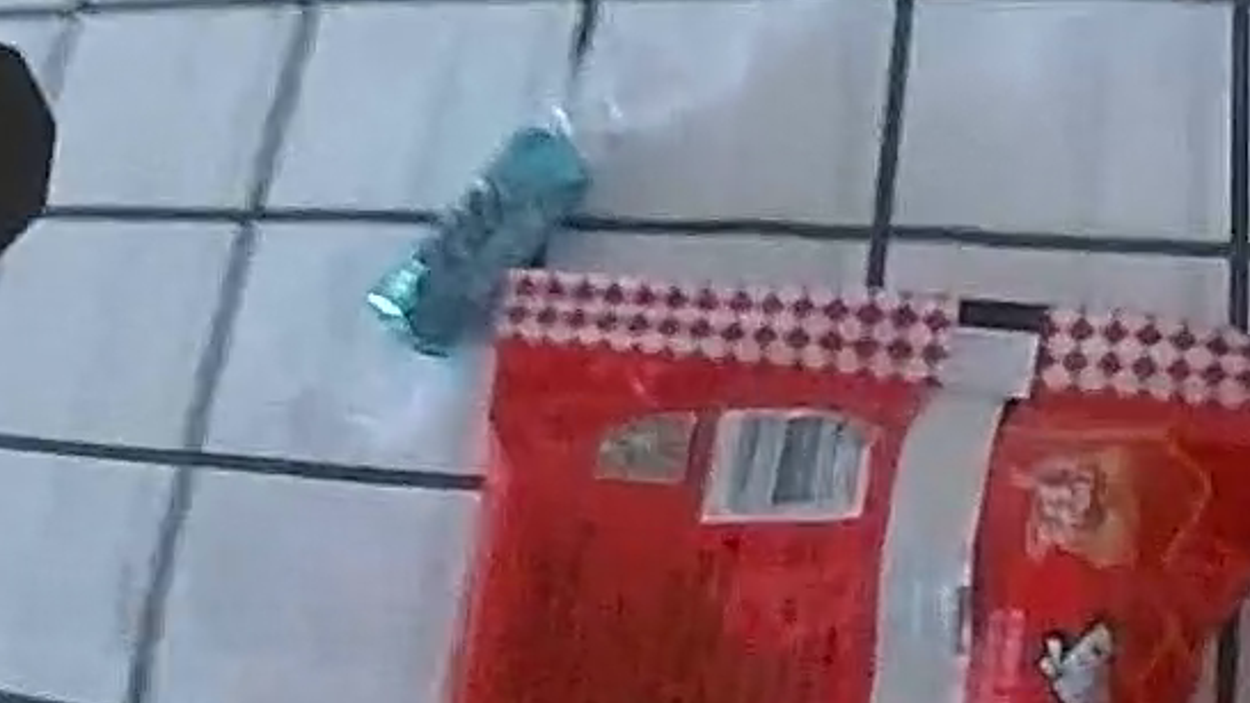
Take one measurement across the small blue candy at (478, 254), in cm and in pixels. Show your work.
True size ~ 3.5 cm
Edge pixels: (404, 338), (576, 145)
Apparent size = sqrt((576 - 404)**2 + (338 - 145)**2) = 259 px
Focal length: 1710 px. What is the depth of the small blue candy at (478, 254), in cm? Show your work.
Distance = focal length * true size / apparent size = 1710 * 3.5 / 259 = 23.1 cm
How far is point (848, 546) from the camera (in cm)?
18.2
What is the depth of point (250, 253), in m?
0.238
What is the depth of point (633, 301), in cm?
21.2
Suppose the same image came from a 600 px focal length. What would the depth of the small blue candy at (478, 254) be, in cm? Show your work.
Distance = focal length * true size / apparent size = 600 * 3.5 / 259 = 8.1 cm
